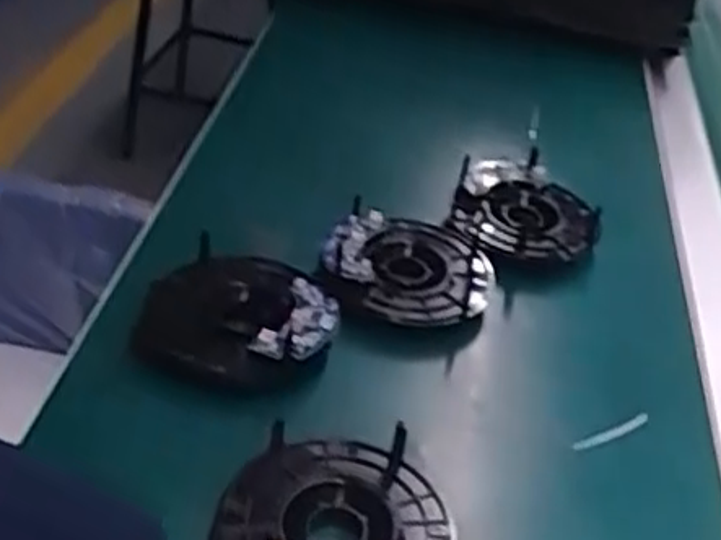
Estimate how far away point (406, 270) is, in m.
0.605
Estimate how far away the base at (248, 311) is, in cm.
54.5
